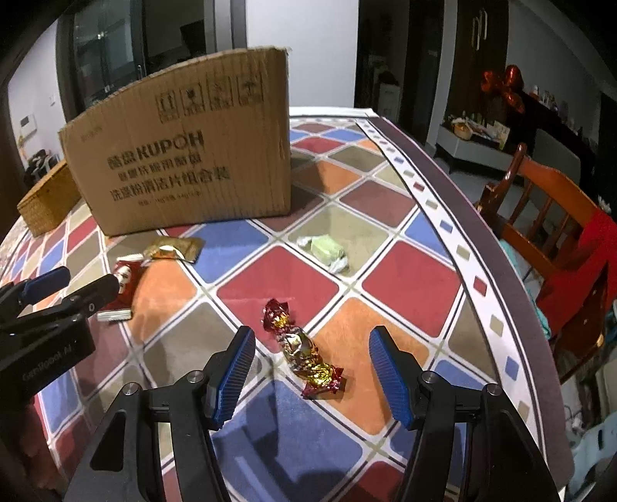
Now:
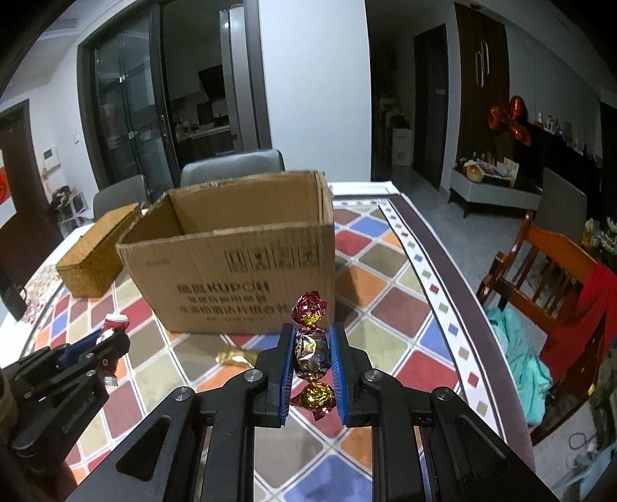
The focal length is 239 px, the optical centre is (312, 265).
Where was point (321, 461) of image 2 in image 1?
[258, 390]
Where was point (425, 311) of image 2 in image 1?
[408, 204]
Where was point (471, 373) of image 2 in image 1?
[477, 278]
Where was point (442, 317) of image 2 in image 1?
[430, 212]
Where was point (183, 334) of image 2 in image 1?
[120, 237]
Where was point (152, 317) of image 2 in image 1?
[96, 229]
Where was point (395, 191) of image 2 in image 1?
[375, 115]
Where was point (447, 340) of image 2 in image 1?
[440, 235]
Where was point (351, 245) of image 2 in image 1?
[320, 147]
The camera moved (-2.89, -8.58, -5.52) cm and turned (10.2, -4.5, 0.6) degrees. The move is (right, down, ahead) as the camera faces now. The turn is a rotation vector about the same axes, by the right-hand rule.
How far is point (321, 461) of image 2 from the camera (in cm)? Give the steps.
Match in image 1: (258, 390)
Lens distortion: too large to triangulate
Estimated depth ≈ 16.2 cm
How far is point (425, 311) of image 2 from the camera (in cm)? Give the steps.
Match in image 1: (408, 204)
Lens distortion: too large to triangulate
Estimated depth ≈ 29.0 cm
